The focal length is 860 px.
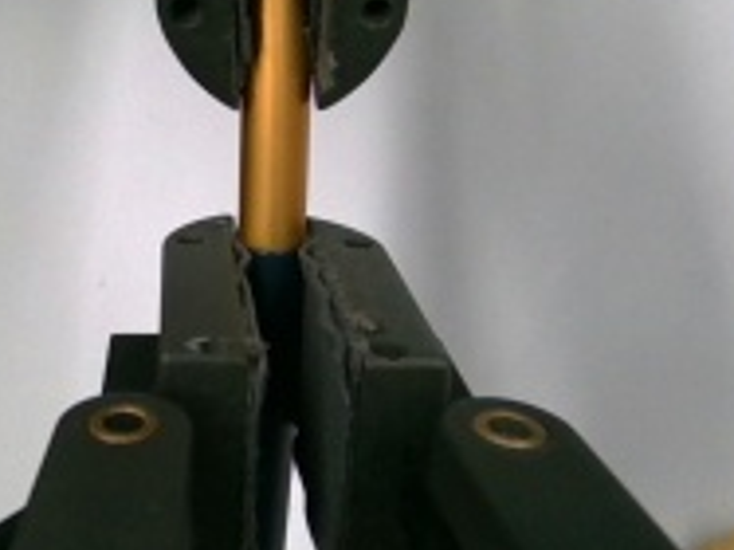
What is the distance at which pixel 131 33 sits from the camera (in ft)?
0.75

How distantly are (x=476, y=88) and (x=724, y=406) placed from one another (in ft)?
0.31

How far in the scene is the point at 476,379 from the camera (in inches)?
8.16

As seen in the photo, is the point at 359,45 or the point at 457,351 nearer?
the point at 359,45

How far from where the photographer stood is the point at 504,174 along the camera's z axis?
0.23m

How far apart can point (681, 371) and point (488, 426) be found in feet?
0.53

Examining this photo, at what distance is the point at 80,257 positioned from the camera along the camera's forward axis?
204 mm

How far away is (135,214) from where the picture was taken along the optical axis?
210mm

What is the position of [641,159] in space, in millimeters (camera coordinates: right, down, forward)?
(67, -30, 233)

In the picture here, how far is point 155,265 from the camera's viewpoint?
0.677ft

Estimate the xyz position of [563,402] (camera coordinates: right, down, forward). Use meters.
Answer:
(0.042, 0.028, 0.208)

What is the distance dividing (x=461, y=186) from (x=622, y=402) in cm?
6.2

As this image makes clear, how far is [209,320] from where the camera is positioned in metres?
0.07

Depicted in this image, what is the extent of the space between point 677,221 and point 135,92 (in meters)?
0.14

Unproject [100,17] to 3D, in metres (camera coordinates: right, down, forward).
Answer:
(-0.075, -0.073, 0.229)

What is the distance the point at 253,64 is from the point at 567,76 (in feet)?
0.56

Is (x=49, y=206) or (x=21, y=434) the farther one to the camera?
(x=49, y=206)

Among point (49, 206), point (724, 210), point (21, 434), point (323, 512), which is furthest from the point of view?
point (724, 210)

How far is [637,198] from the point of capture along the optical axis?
9.01 inches

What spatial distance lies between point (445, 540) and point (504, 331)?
0.15 m

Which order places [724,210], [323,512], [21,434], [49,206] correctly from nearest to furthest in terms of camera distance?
[323,512]
[21,434]
[49,206]
[724,210]

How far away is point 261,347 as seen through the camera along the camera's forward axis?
6.7 cm

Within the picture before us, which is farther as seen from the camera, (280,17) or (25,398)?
(25,398)
